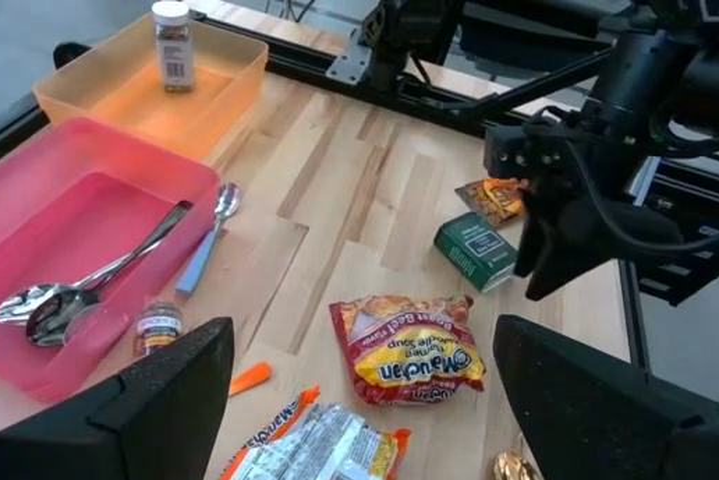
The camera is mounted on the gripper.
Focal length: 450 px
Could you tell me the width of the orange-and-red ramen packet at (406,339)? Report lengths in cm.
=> 11.4
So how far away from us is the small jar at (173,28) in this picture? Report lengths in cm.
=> 57.3
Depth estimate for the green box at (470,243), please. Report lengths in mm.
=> 489
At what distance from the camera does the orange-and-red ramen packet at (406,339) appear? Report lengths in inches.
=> 15.4
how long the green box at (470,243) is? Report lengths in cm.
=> 8.5
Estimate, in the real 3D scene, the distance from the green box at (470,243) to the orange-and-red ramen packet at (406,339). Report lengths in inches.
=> 6.2
